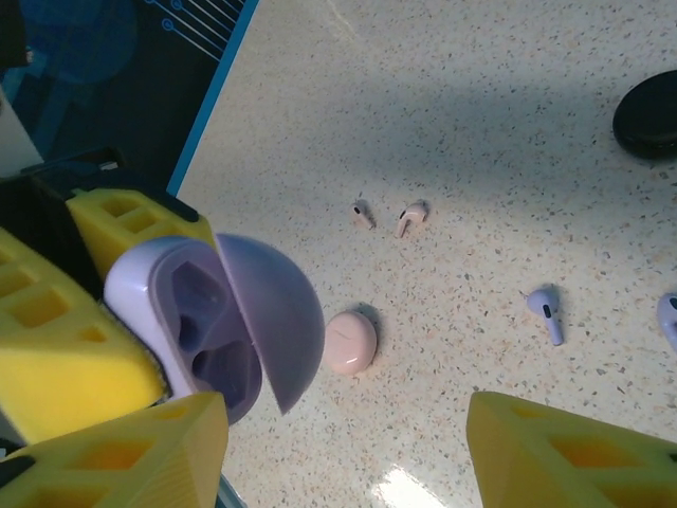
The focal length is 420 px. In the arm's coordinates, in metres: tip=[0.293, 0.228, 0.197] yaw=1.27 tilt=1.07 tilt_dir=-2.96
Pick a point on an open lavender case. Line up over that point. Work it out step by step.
Open lavender case: at (212, 318)
Where the gripper would land: (567, 430)
Offset right in the image ≈ -0.019 m
Offset up in the image ≈ 0.019 m
Image right, in the arm's axes = (cos(yaw), sin(yaw)) = (cos(1.27), sin(1.27)) = (0.296, 0.955)
Image up, in the arm's axes = (-sin(yaw), cos(yaw)) = (-0.955, 0.296)
Move = offset right × image right + offset up × image up = -0.019 × (0.296, 0.955) + 0.019 × (-0.955, 0.296) = (-0.024, -0.013) m
Target = tip + move = (0.293, 0.228) + (-0.024, -0.013) = (0.269, 0.215) m
Distance to move = √((-0.024)² + (-0.013)²) = 0.027 m
Already lined up (within 0.02 m)? 0.027 ≥ 0.02, so no
